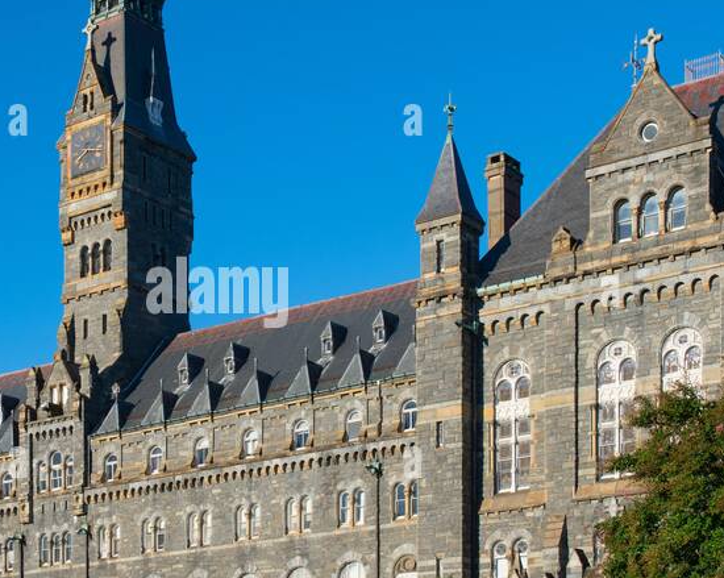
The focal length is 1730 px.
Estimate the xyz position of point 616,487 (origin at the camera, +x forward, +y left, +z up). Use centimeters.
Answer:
(5624, -817, -641)

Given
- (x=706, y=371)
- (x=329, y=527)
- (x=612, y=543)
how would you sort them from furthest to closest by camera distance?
(x=329, y=527) > (x=706, y=371) > (x=612, y=543)

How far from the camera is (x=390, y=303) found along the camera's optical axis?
240 feet

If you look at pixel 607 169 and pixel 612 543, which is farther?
pixel 607 169

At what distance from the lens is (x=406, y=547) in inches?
2578

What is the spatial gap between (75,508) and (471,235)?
25849mm

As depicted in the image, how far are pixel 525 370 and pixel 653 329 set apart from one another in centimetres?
514

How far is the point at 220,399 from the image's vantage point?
74372 mm

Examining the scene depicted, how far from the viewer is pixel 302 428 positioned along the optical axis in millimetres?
70316

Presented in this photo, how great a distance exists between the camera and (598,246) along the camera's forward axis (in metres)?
58.7

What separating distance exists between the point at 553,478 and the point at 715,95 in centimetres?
1438

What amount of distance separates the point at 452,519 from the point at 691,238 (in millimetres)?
12476

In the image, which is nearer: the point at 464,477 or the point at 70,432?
the point at 464,477

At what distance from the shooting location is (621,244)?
58110 mm

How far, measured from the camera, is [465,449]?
60.1 metres

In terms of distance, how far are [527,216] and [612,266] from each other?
20.6ft

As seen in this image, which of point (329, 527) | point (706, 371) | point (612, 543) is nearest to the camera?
point (612, 543)

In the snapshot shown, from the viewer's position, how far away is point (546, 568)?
57.0m

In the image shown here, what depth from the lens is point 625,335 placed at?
2265 inches

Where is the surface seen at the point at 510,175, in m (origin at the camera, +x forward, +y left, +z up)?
(66.03, -5.55, 4.25)

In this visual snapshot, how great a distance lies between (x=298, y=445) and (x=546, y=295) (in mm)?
15070

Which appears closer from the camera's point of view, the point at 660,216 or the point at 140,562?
the point at 660,216

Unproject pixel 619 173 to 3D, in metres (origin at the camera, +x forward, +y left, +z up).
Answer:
(58.76, -8.54, 3.85)
